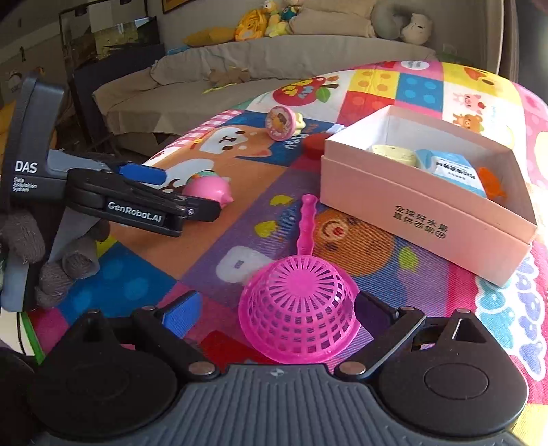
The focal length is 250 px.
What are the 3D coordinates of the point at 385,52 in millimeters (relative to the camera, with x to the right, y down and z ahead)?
(501, -833, 890)

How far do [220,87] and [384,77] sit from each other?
3.628 feet

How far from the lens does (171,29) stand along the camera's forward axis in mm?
1724

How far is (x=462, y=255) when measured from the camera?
0.563 feet

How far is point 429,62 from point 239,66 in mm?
1303

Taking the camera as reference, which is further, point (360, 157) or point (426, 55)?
point (426, 55)

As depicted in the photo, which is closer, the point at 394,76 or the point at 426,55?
the point at 394,76

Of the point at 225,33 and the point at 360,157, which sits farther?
the point at 225,33

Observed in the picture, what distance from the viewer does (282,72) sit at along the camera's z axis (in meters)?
1.24

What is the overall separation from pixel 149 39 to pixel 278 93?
2517 mm

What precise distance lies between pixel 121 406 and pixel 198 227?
0.21 m

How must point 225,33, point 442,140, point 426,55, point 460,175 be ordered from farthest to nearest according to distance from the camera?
point 225,33 > point 426,55 > point 442,140 > point 460,175

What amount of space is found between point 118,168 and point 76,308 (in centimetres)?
14.0

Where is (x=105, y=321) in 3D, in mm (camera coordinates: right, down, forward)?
(-62, 32, 73)

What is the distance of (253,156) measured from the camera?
347 mm

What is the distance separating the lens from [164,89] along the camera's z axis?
1.63 m

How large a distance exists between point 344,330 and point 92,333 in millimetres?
113

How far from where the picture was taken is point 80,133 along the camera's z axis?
1.86 metres

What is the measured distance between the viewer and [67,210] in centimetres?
13.9

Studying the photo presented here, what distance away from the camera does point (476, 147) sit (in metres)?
0.26

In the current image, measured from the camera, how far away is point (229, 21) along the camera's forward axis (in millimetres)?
1407

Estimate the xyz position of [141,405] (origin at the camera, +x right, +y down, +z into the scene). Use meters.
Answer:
(-0.029, 0.036, 0.039)

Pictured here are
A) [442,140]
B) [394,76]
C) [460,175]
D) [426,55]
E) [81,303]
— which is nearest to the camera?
[81,303]
